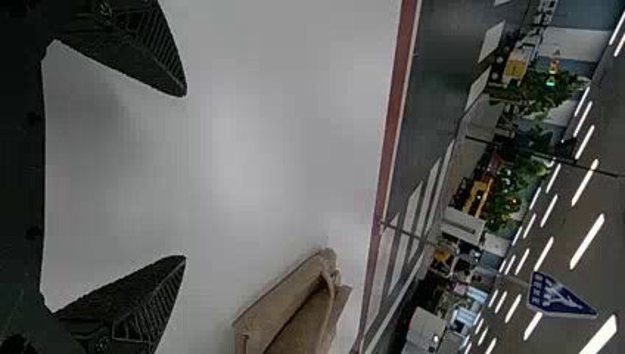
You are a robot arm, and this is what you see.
* **far object pixel (100, 266) vs the towel at pixel (291, 310):** The towel at pixel (291, 310).
* **pixel (100, 266) ↔ the towel at pixel (291, 310) distance:** 262 millimetres.
* **pixel (432, 58) depth estimate:** 3340 millimetres.
* **pixel (84, 148)-to-pixel (310, 160) depth gap:** 201 millimetres.
